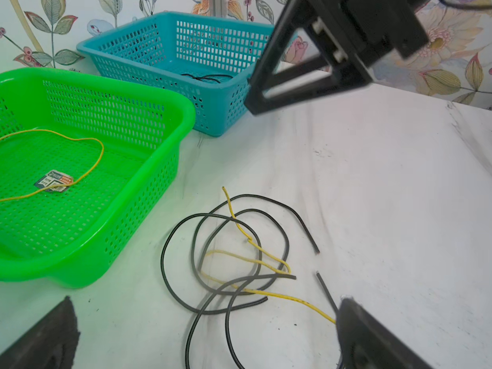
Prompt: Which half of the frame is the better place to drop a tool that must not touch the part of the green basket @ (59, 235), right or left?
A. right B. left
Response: A

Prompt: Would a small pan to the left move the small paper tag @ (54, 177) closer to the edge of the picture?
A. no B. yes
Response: A

